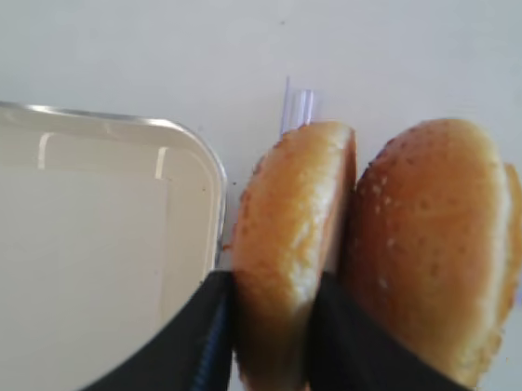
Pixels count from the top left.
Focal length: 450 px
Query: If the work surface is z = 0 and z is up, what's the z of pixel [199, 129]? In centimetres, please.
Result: ~0.0 cm
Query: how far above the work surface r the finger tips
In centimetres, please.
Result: ~8.5 cm
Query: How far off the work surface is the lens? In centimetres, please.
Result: ~20.4 cm
